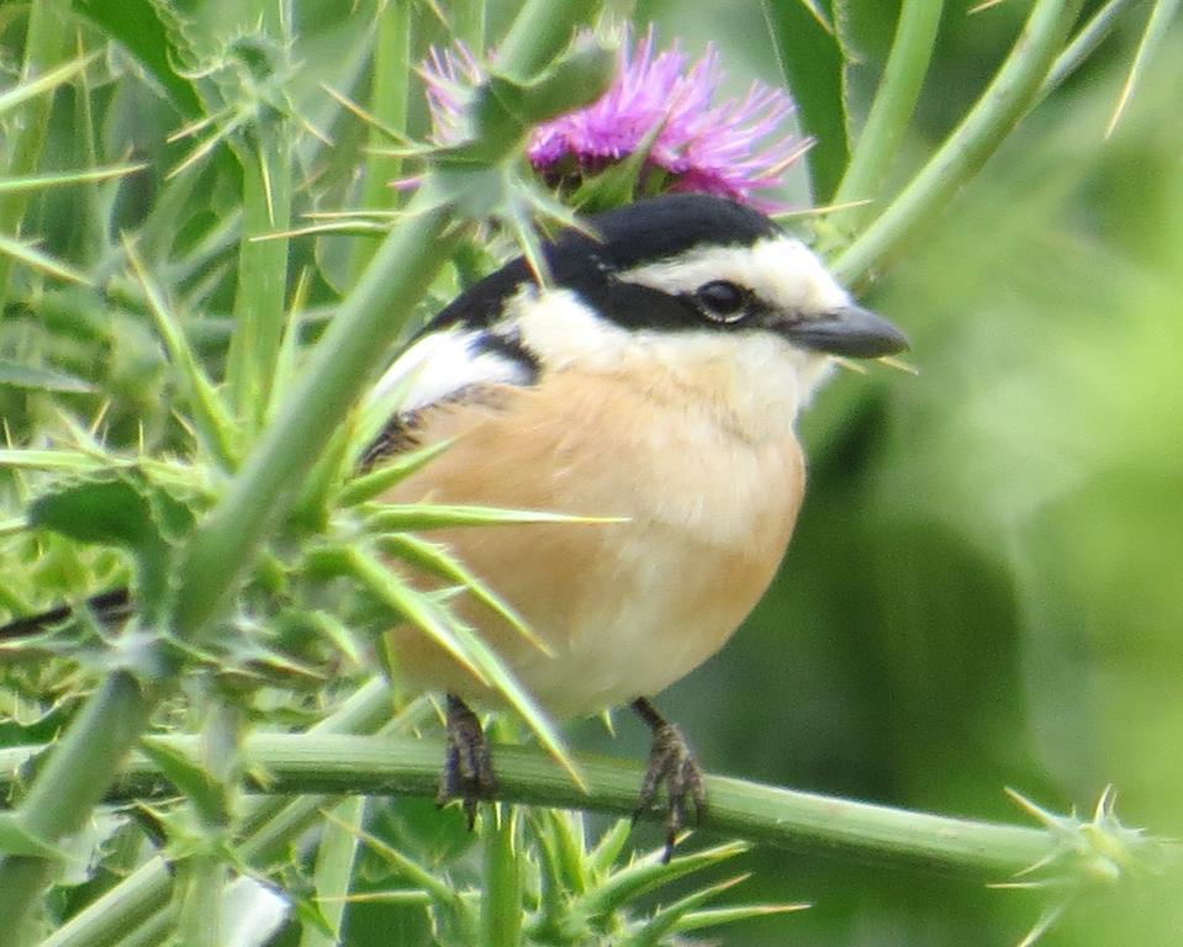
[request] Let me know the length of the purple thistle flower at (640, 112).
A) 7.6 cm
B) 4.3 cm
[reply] B) 4.3 cm
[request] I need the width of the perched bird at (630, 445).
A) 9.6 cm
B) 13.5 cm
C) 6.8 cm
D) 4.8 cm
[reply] D) 4.8 cm
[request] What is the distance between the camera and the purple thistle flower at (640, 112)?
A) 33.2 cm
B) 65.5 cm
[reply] A) 33.2 cm
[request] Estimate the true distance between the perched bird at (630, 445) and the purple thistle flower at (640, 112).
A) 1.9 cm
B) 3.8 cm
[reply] B) 3.8 cm
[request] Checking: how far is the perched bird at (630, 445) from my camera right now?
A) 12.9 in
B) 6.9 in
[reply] A) 12.9 in
